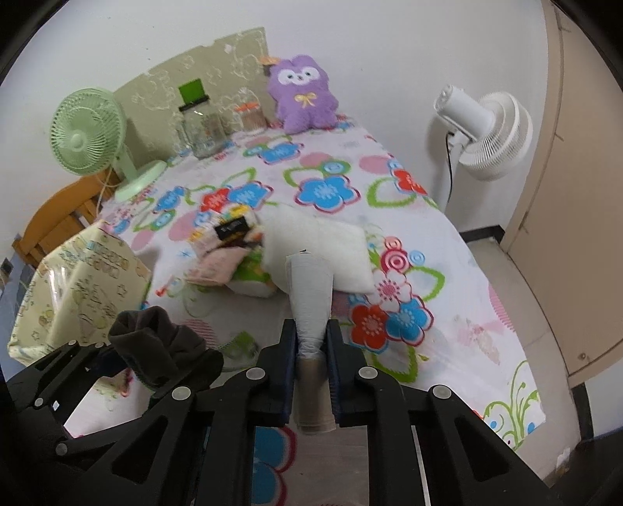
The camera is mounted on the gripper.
Operator: how far is the spot at column 245, row 150 from the spot at column 322, row 382 in real life
A rough figure will do.
Robot: ~0.47 m
Operator: The spot at column 301, row 143 farther than the spot at column 405, row 398 by? A rough figure will do.
Robot: Roughly 0.35 m.
Operator: Less than 0.9 m from the camera: is that where the spot at column 324, row 134 is? Answer yes or no.
Robot: yes
Operator: The spot at column 245, row 150 vs the spot at column 322, row 382: is the first one farther from the camera? Answer yes or no.
Robot: yes
Operator: What is the distance between the camera and the spot at column 357, row 195? A rough figure will do.
Robot: 0.28 m.
Operator: Give the depth of the spot at column 268, row 156 relative to the camera. A rough figure will do.
Robot: Approximately 0.40 m.
